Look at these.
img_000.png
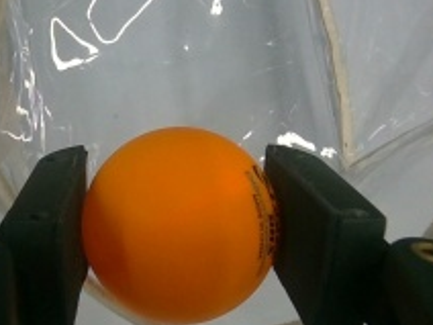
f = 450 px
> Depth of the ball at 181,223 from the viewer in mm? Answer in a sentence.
As far as I can tell, the ball at 181,223 is 85 mm from the camera.
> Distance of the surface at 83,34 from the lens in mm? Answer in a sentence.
From the lens, the surface at 83,34 is about 328 mm away.
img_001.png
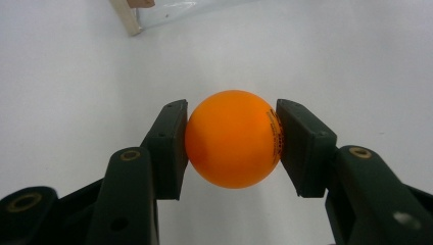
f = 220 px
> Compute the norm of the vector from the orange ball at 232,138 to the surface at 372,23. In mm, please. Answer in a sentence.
A straight line from the orange ball at 232,138 to the surface at 372,23 would be 163 mm long.
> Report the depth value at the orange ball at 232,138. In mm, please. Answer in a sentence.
The orange ball at 232,138 lies at roughly 85 mm from the camera.
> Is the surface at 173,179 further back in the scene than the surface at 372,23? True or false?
false
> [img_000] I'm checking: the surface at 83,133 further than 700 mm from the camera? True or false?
false
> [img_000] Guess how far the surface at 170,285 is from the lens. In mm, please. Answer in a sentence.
Measured from the camera, the surface at 170,285 is 86 mm away.
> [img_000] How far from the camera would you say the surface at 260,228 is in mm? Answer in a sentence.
The surface at 260,228 lies at roughly 91 mm from the camera.
